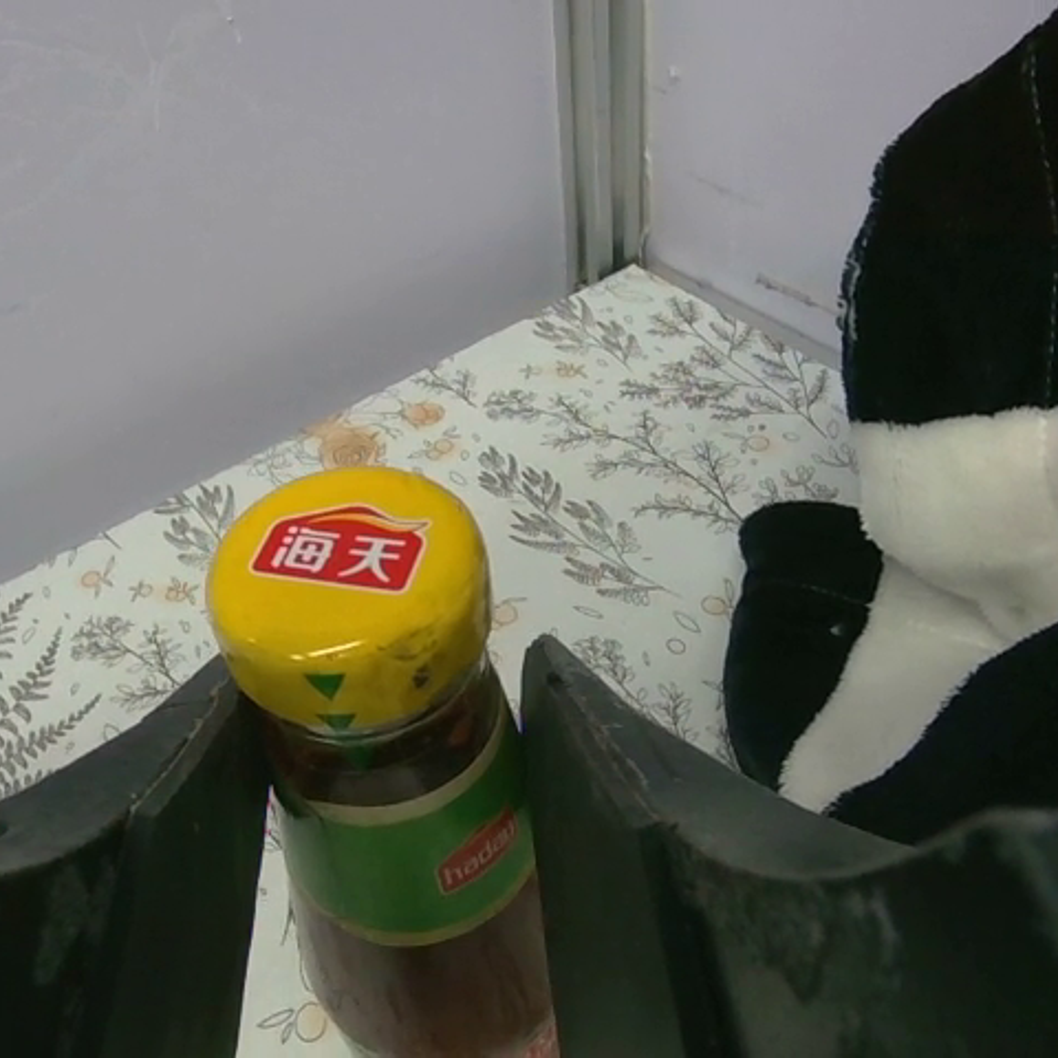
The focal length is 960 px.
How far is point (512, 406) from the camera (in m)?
0.431
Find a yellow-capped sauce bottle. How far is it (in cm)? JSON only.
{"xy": [351, 578], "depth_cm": 10.7}
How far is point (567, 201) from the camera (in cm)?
50.6
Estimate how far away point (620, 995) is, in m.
0.084
